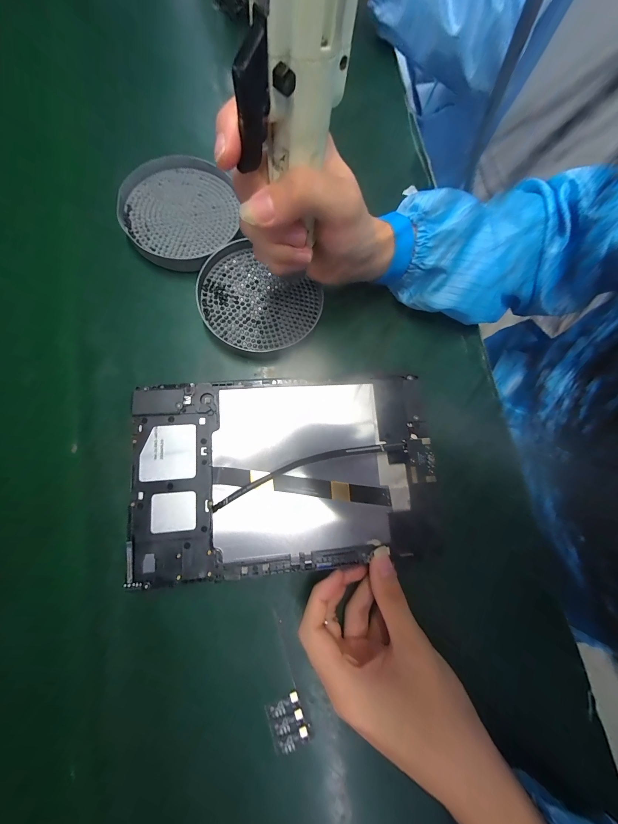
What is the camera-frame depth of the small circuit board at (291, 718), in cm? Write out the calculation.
Edges: (277, 701), (297, 749)
Actual span parallel to the image plane ≈ 4.1 cm
Apparent span = √((297 − 277)² + (749 − 701)²) = 52 px
Focal length ≈ 280 px
Distance from the camera = focal length × actual span / apparent span = 280 × 4.1 / 52 = 22.1 cm
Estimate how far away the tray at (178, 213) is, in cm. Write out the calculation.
Edges: (116, 213), (238, 213)
Actual span parallel to the image plane ≈ 12.1 cm
Apparent span = 238 − 116 = 122 px
Distance from the camera = focal length × actual span / apparent span = 280 × 12.1 / 122 = 27.8 cm
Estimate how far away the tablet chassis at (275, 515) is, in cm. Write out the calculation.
Edges: (130, 496), (436, 478)
Actual span parallel to the image plane ≈ 24.4 cm
Apparent span = √((436 − 130)² + (496 − 478)²) = 307 px
Distance from the camera = focal length × actual span / apparent span = 280 × 24.4 / 307 = 22.3 cm
